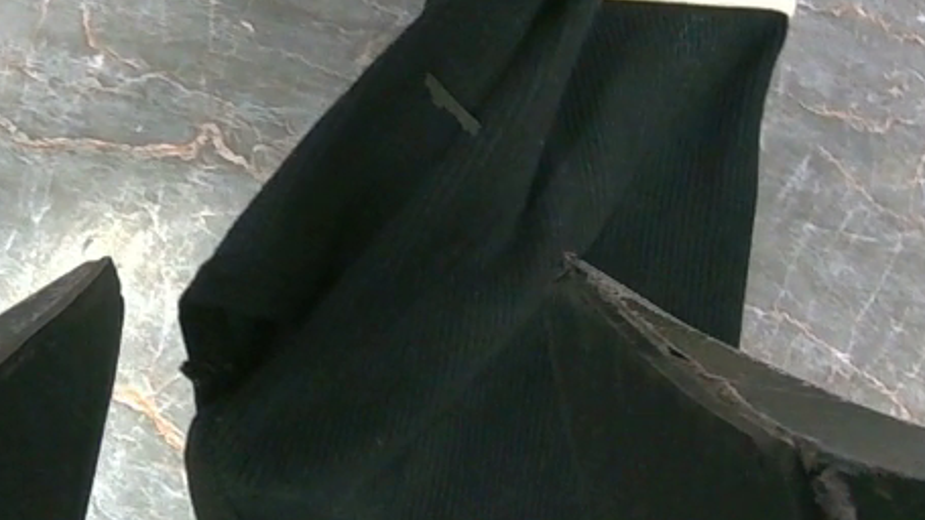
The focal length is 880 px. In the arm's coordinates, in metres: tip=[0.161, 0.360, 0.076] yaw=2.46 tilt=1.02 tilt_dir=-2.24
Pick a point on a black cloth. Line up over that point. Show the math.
Black cloth: pixel (588, 171)
Going straight down, the gripper lands at: (341, 283)
Gap right in the picture ≈ 0.059 m
Gap up in the picture ≈ 0.026 m
Picture right, in the arm's axes = (cos(yaw), sin(yaw)) = (cos(2.46), sin(2.46)) = (-0.777, 0.630)
Picture up, in the arm's axes = (-sin(yaw), cos(yaw)) = (-0.630, -0.777)
Move = gap right · picture right + gap up · picture up = 0.059 · (-0.777, 0.630) + 0.026 · (-0.630, -0.777) = (-0.062, 0.017) m
Target = tip + move = (0.161, 0.360) + (-0.062, 0.017) = (0.099, 0.377) m
Distance to move = √((-0.062)² + 0.017²) = 0.064 m
Lined up before moving (within 0.02 m)? 0.064 ≥ 0.02, so no
